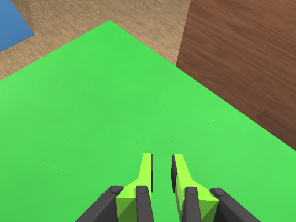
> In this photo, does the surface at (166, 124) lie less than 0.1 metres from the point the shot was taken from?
no
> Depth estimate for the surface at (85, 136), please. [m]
About 0.203 metres from the camera.
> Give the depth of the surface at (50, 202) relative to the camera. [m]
About 0.169 metres.
